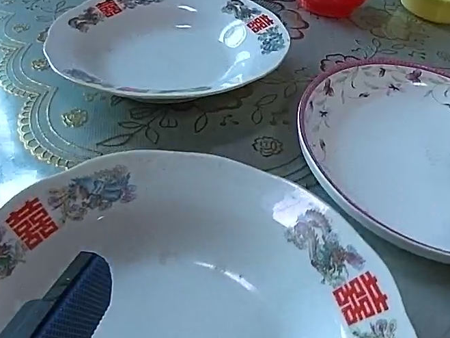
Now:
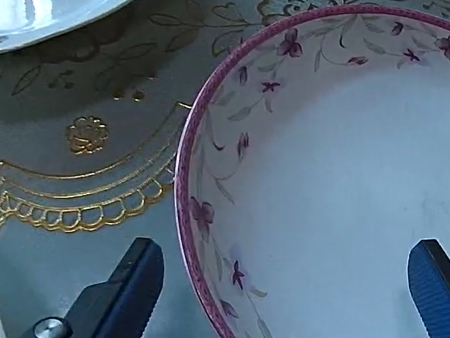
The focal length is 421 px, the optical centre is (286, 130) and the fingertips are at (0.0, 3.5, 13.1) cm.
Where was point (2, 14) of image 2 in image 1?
[158, 81]
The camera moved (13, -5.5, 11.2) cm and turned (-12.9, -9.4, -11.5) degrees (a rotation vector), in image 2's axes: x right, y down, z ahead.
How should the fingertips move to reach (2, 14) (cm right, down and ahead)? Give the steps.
Match in image 1: (158, 81)
Lens distortion: too large to triangulate
Depth by eye ≈ 19.9 cm
Right of the camera ≈ -16.7 cm
Down from the camera ≈ -6.8 cm
From the fingertips = (right, down, depth) - fingertips = (-16.7, -6.8, 19.9) - (0.0, 3.5, 13.1) = (-16.7, -10.3, 6.8) cm
Between the fingers? no
